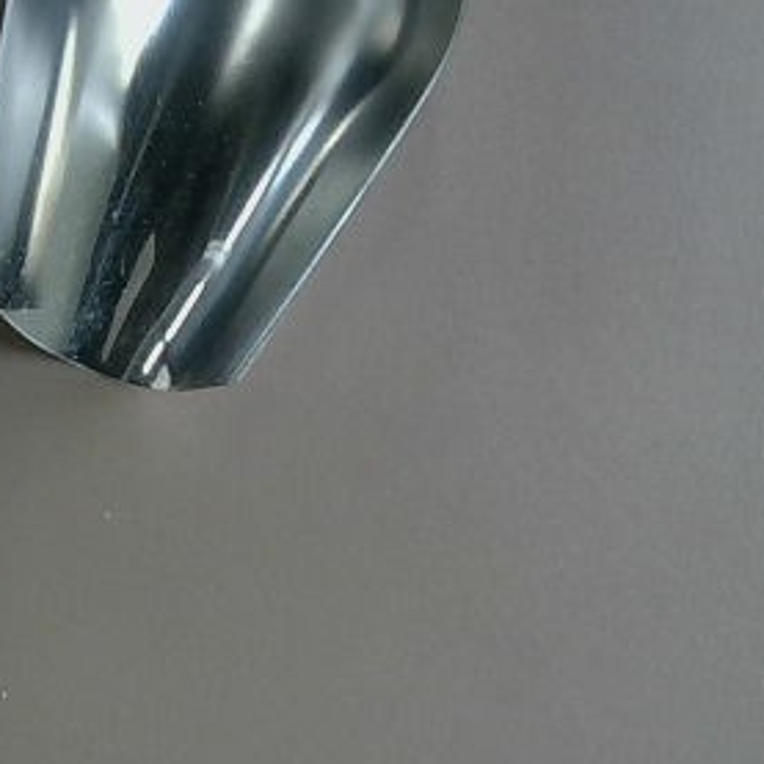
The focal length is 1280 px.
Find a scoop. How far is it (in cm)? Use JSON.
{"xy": [219, 56], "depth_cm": 30.0}
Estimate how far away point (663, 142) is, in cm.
32.4
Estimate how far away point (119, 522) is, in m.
0.321
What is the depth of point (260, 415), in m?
0.322
